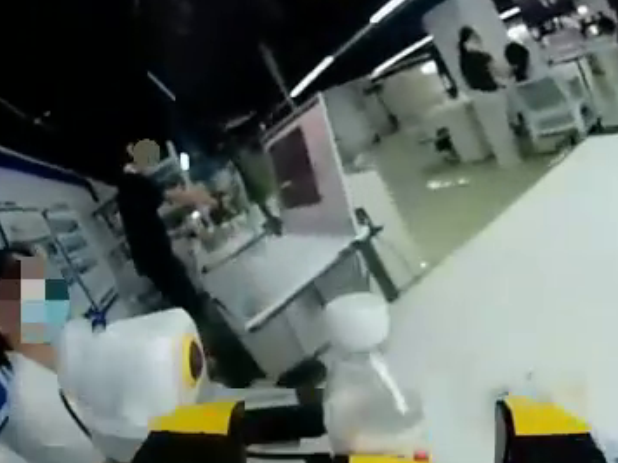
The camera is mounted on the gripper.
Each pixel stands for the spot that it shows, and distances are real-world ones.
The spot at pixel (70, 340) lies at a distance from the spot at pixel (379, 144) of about 5.21 m.
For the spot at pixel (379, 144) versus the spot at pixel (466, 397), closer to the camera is the spot at pixel (466, 397).
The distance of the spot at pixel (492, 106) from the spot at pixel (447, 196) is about 1.07 m.
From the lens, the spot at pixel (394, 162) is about 5.06 m away.
